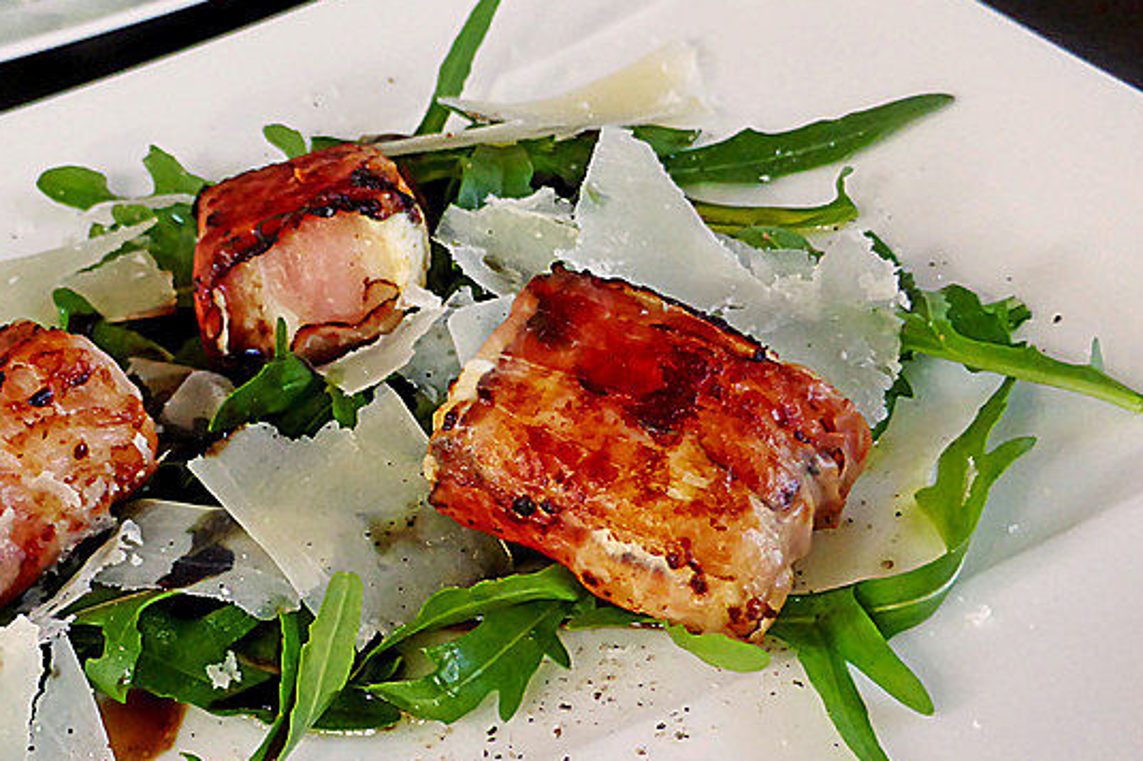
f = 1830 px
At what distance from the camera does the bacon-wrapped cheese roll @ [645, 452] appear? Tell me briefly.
It's 8.8 in away.
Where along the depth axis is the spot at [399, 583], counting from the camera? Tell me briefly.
Around 9.5 in.
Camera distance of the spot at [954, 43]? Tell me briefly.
I'd estimate 11.1 in.
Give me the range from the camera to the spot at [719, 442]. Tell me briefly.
Close to 8.8 in.
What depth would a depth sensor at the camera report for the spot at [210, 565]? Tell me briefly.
I'd say 9.7 in.
